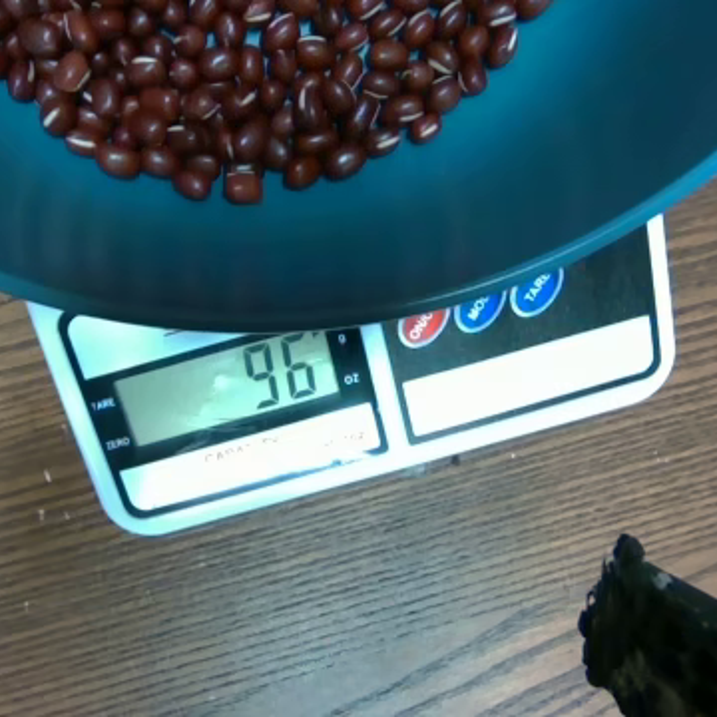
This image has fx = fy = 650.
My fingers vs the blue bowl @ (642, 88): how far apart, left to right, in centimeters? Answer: 5.1 cm to the right
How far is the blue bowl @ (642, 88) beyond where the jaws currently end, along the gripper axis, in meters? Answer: approximately 0.032 m
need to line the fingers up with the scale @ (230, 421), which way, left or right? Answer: left
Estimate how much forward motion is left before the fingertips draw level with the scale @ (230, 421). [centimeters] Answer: approximately 6.6 cm
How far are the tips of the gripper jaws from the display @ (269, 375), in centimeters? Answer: approximately 7.0 cm
